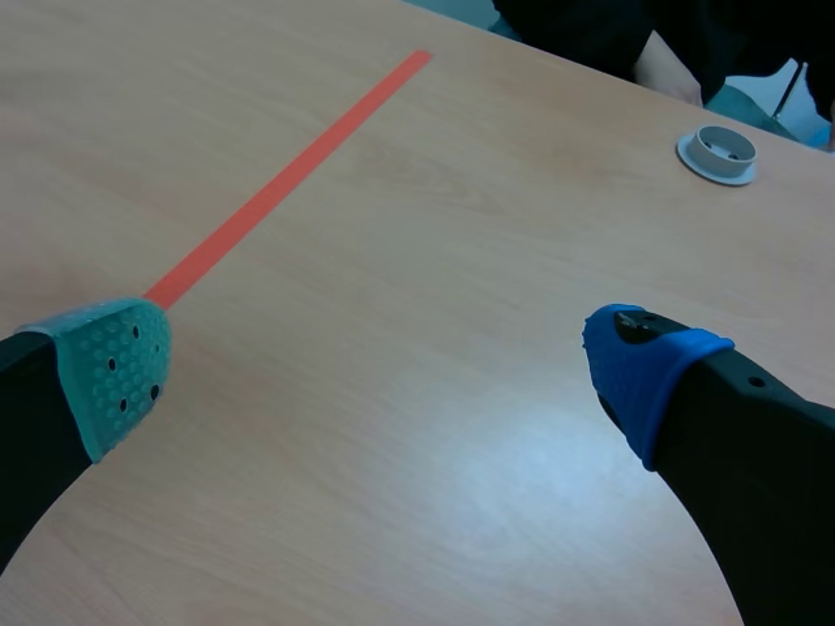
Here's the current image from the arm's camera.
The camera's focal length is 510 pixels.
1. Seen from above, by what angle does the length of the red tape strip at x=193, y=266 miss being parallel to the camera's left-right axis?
63°
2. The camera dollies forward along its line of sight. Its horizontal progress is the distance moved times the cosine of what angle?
54°
